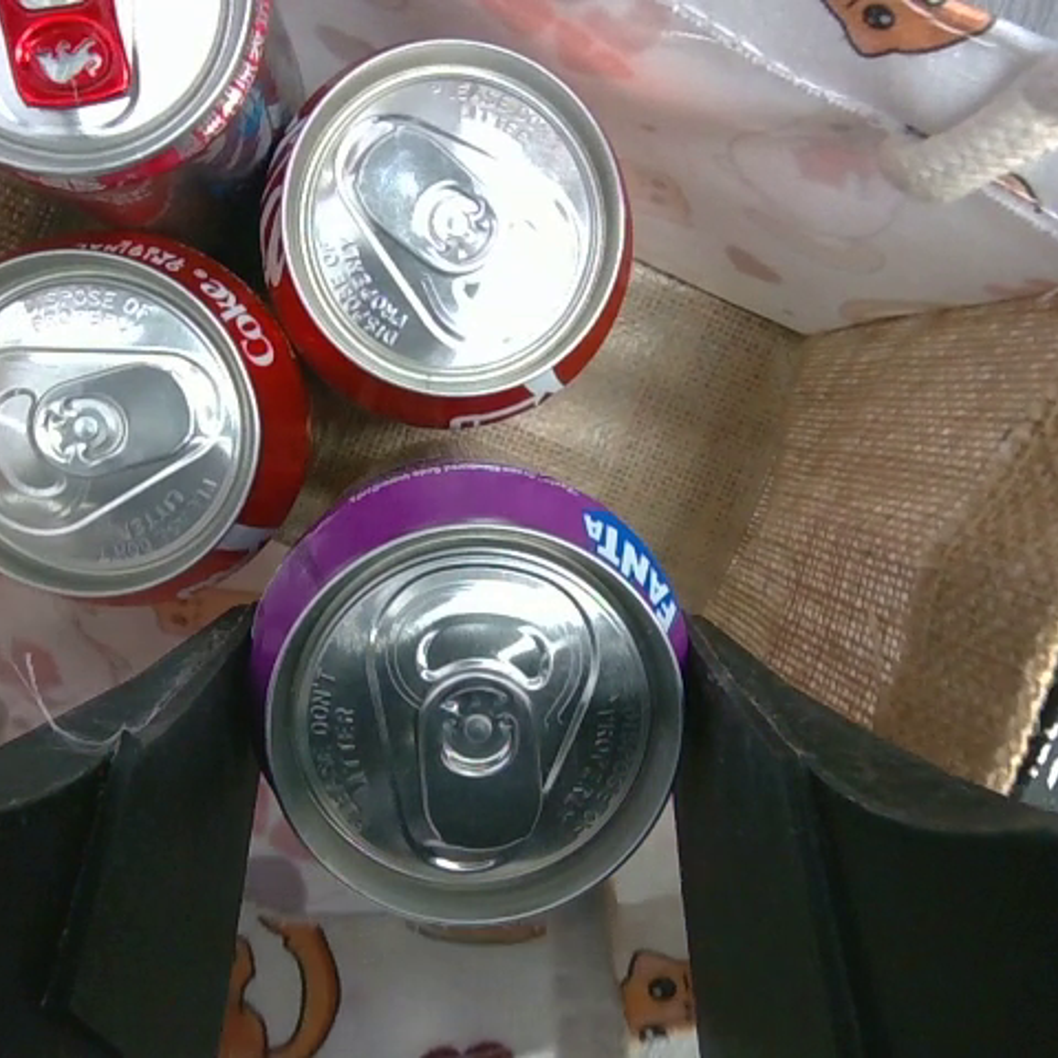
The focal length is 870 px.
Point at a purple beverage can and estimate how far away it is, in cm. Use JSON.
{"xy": [468, 640], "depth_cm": 10.7}
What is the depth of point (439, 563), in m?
0.105
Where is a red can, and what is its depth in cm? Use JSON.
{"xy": [448, 241], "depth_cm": 13.5}
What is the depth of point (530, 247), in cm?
13.7
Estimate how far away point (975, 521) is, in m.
0.141
